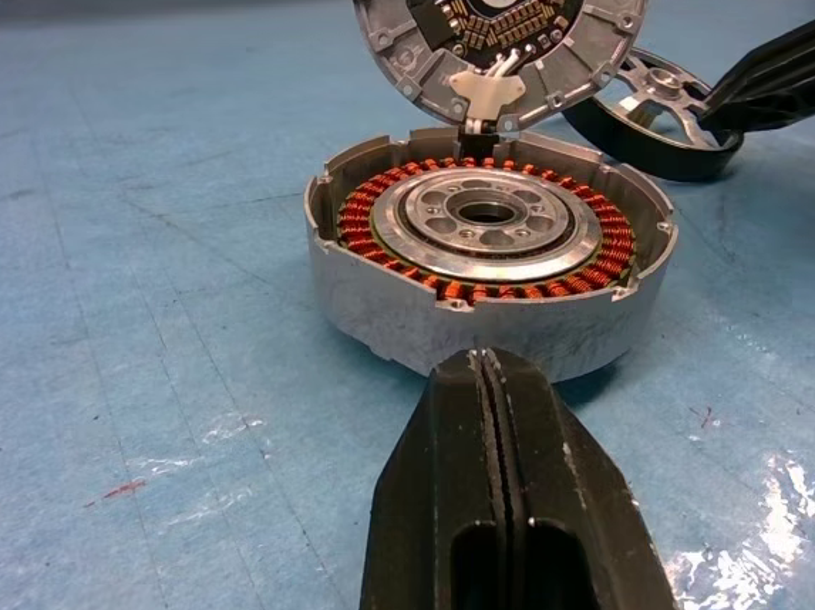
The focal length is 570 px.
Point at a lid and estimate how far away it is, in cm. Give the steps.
Location: (492, 39)
Endpoints: (367, 40), (633, 40)
Span in the image = 633 − 367 = 266 px
Actual span ≈ 8.1 cm
Distance from the camera = focal length × actual span / span in the image = 570 × 8.1 / 266 = 17.4 cm
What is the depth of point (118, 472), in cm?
11.2
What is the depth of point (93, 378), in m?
0.131
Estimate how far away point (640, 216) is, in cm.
15.0
